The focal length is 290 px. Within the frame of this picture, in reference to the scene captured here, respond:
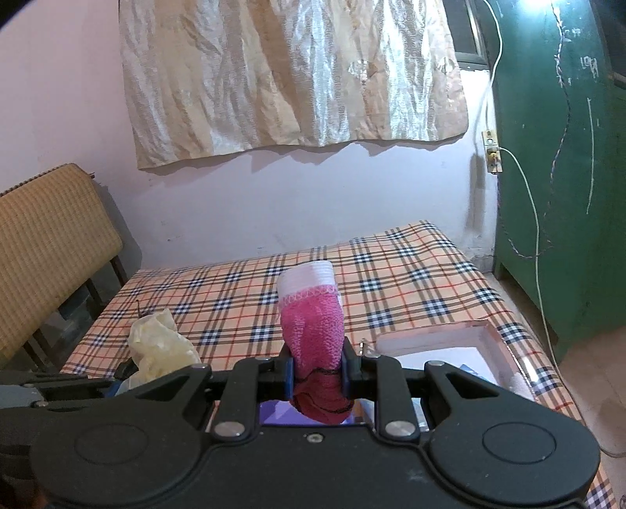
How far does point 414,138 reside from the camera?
93.4cm

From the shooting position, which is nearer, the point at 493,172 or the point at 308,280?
the point at 308,280

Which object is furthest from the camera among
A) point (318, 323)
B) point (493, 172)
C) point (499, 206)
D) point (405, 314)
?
point (499, 206)

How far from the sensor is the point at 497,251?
3.668 ft

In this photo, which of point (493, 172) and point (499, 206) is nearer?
point (493, 172)

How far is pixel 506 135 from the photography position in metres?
0.828

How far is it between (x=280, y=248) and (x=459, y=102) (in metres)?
0.923

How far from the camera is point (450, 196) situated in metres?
1.055

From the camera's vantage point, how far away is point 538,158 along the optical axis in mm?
673

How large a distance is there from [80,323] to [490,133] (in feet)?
7.202

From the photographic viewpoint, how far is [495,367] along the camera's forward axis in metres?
0.324

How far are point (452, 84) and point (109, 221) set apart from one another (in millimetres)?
1419

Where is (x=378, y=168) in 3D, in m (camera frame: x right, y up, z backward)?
(0.228, 0.392, -1.016)

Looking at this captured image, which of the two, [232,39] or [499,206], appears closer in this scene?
[232,39]

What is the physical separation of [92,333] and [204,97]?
862 mm

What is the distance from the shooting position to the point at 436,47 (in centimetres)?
73.9

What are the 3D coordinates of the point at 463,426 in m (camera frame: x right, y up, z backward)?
(0.033, -0.034, -0.053)

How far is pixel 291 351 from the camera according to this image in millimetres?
116

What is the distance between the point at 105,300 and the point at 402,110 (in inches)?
66.83

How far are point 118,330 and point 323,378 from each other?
0.623 m

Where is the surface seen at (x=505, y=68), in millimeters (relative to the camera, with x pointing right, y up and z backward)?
(662, 722, -665)

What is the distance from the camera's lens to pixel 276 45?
759 mm

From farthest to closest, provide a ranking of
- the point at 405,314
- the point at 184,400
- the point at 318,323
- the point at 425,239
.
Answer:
the point at 425,239, the point at 405,314, the point at 318,323, the point at 184,400
